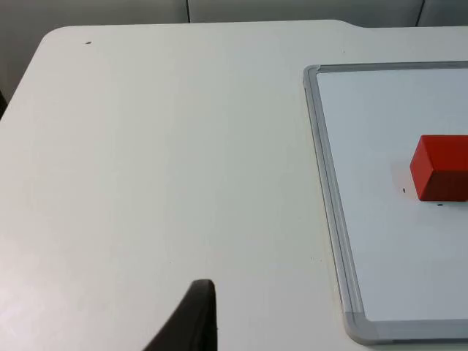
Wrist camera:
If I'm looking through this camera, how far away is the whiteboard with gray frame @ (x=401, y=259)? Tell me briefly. About 43.7 cm.
